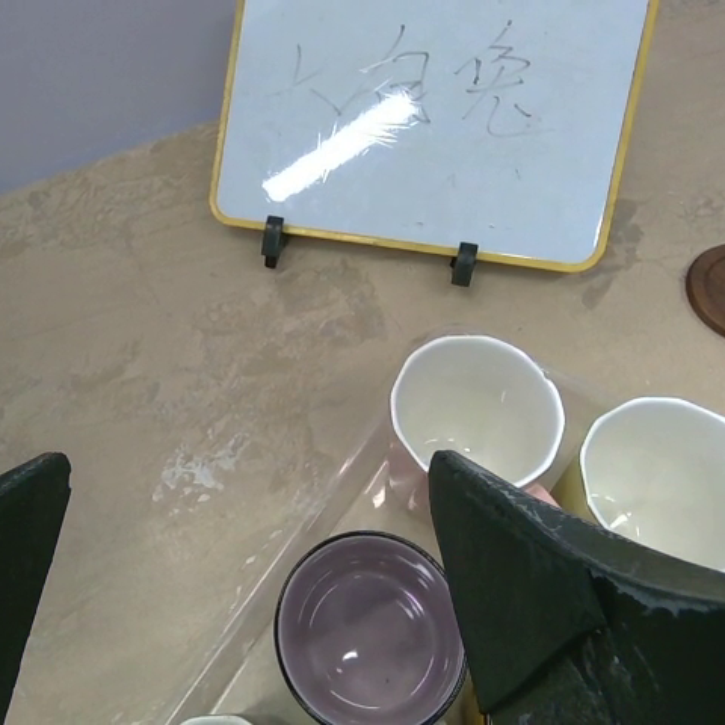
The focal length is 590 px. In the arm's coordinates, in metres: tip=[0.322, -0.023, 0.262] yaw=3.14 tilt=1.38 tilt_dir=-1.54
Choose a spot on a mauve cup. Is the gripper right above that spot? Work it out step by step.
Mauve cup: at (367, 633)
Going straight down, the gripper lands at: (309, 589)
Gap right in the image ~ 0.027 m
Gap up in the image ~ -0.018 m
Image right, in the arm's axes = (cos(yaw), sin(yaw)) = (cos(3.14), sin(3.14)) = (-1.000, 0.002)
Image up, in the arm's axes = (-sin(yaw), cos(yaw)) = (-0.002, -1.000)
Move = gap right * image right + gap up * image up = 0.027 * (-1.000, 0.002) + (-0.018) * (-0.002, -1.000) = (-0.027, 0.018) m
New position = tip + move = (0.322, -0.023) + (-0.027, 0.018) = (0.295, -0.005) m
Length of the move = sqrt((-0.027)**2 + 0.018**2) = 0.032 m
Lined up (within 0.02 m)? 0.032 >= 0.02, so no
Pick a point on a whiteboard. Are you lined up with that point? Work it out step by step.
Whiteboard: at (408, 124)
Going straight down, the gripper lands at: (309, 589)
Gap right in the image ~ 0.086 m
Gap up in the image ~ 0.326 m
Image right, in the arm's axes = (cos(yaw), sin(yaw)) = (cos(3.14), sin(3.14)) = (-1.000, 0.002)
Image up, in the arm's axes = (-sin(yaw), cos(yaw)) = (-0.002, -1.000)
Move = gap right * image right + gap up * image up = 0.086 * (-1.000, 0.002) + 0.326 * (-0.002, -1.000) = (-0.087, -0.326) m
New position = tip + move = (0.322, -0.023) + (-0.087, -0.326) = (0.235, -0.349) m
Length of the move = sqrt((-0.087)**2 + (-0.326)**2) = 0.337 m
Lined up (within 0.02 m)? 0.337 >= 0.02, so no
